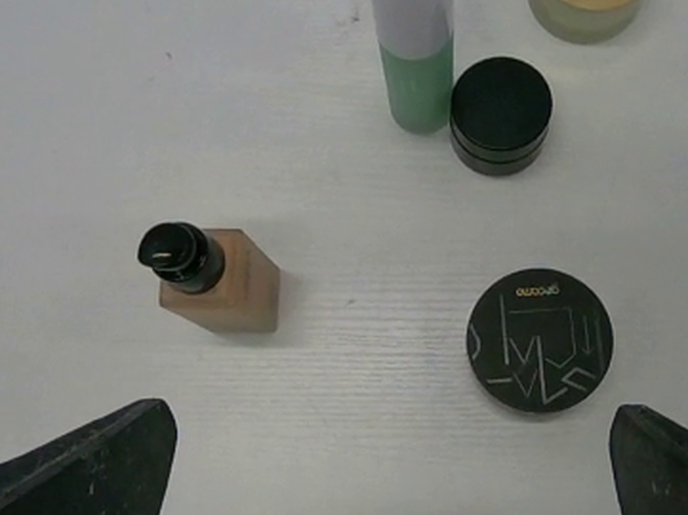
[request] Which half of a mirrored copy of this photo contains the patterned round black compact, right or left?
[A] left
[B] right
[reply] [A] left
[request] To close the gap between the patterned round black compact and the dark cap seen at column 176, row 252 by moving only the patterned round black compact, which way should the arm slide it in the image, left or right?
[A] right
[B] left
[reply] [B] left
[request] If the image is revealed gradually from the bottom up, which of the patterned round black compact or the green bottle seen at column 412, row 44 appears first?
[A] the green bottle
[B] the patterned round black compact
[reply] [B] the patterned round black compact
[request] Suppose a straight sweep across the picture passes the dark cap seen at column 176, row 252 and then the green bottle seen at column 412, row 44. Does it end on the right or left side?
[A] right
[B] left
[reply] [A] right
